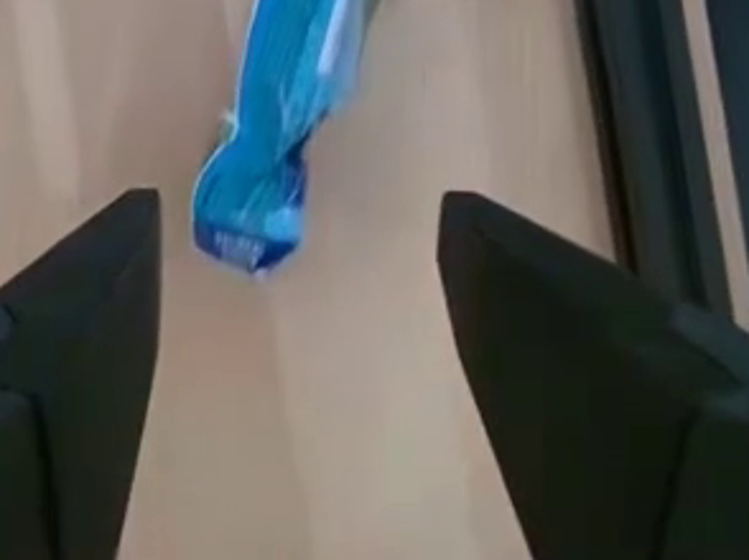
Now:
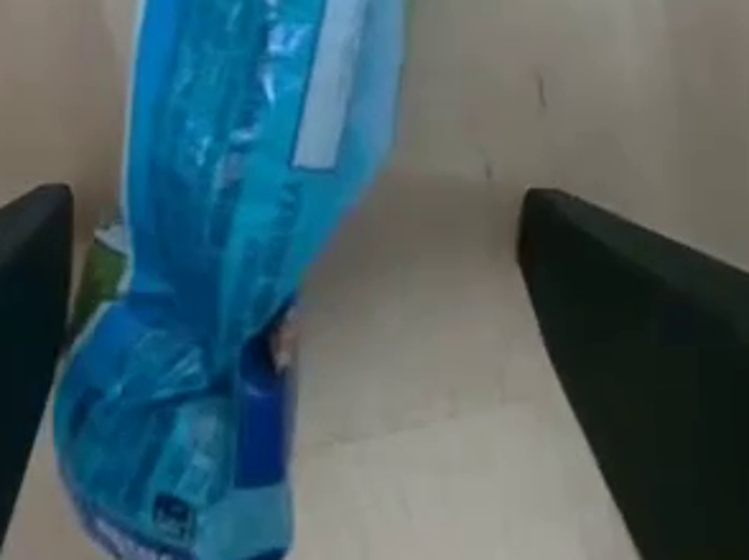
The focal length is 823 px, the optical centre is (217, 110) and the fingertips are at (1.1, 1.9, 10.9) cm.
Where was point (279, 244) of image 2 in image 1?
[307, 104]
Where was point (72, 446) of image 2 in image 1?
[209, 198]
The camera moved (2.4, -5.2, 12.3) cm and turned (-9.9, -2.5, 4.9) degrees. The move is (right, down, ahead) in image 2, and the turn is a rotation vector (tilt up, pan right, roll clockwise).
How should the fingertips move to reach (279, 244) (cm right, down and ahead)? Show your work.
Match in image 1: (307, 104)
Lens distortion: small
With the camera's turn undone = (307, 104) rotated by (9.9, 2.5, -4.9) degrees = (338, -50)
Parallax in y = -50 - 244 = -294 px
Pixels from centre = -50 - 110 = -160 px
Depth = (focal length · move down - pixels from centre · move ahead) / parallax = (823 · (-5.2) - (-160) · 12.3) / (-294) = (-4279.6 - (-1968)) / (-294) = -2311.6 / (-294) = 7.9 cm
Right of the camera = (x - centre x) · depth / focal length = (279 - 217) · 7.9 / 823 = 0.6 cm
Down from the camera = (y - centre y) · depth / focal length = (244 - 110) · 7.9 / 823 = 1.3 cm
Offset = (right, down, depth) - fingertips = (0.6, 1.3, 7.9) - (1.1, 1.9, 10.9) = (-0.5, -0.6, -3.0) cm
Is that point where the fingertips would close? maybe
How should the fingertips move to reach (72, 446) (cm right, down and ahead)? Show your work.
Match in image 1: (209, 198)
Lens distortion: small
With the camera's turn undone = (209, 198) rotated by (9.9, 2.5, -4.9) degrees = (246, 54)
Parallax in y = 54 - 446 = -392 px
Pixels from centre = 54 - 110 = -56 px
Depth = (focal length · move down - pixels from centre · move ahead) / parallax = (823 · (-5.2) - (-56) · 12.3) / (-392) = (-4279.6 - (-688.8)) / (-392) = -3590.8 / (-392) = 9.2 cm
Right of the camera = (x - centre x) · depth / focal length = (72 - 217) · 9.2 / 823 = -1.6 cm
Down from the camera = (y - centre y) · depth / focal length = (446 - 110) · 9.2 / 823 = 3.8 cm
Offset = (right, down, depth) - fingertips = (-1.6, 3.8, 9.2) - (1.1, 1.9, 10.9) = (-2.7, 1.9, -1.7) cm
Is that point where the fingertips would close? maybe
